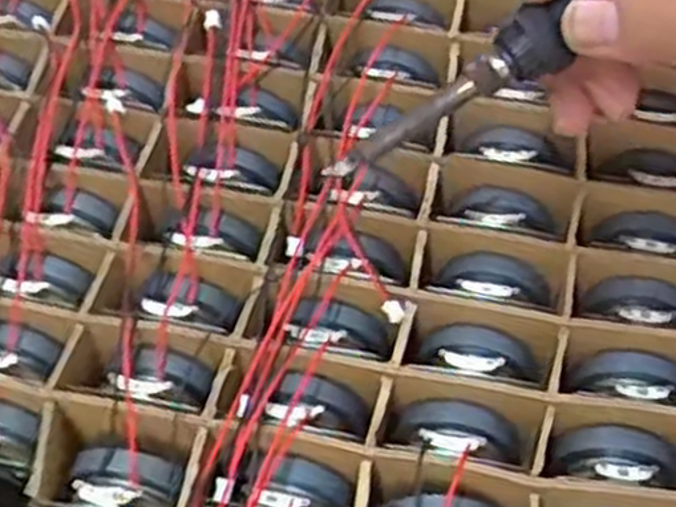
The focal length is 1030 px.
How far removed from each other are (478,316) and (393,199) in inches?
2.55

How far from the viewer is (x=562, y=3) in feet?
1.001

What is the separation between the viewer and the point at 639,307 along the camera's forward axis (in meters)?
0.364

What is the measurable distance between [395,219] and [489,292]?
4.4 cm

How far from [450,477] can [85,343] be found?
136 mm

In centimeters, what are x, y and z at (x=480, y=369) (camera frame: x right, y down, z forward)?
(4.9, 4.0, 35.5)

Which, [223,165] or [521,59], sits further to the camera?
[223,165]

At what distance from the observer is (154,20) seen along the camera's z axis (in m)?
0.446

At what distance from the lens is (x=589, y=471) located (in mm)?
340

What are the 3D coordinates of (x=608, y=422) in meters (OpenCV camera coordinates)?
(0.091, 0.057, 0.346)

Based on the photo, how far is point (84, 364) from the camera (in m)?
0.373

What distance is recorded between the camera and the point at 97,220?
40.5 cm

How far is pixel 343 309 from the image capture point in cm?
37.5

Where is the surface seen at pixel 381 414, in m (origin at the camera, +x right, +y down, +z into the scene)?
(0.015, 0.054, 0.351)

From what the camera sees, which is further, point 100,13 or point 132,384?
point 100,13

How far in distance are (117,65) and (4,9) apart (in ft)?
0.213

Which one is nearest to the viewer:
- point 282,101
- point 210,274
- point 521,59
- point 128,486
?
point 521,59

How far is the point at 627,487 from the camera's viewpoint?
333 mm

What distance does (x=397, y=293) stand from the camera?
1.192 ft

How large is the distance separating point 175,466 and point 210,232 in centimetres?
8.8

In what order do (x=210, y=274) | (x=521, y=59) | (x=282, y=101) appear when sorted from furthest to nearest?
(x=282, y=101) → (x=210, y=274) → (x=521, y=59)

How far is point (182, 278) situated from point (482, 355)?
112mm

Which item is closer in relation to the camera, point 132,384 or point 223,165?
point 132,384
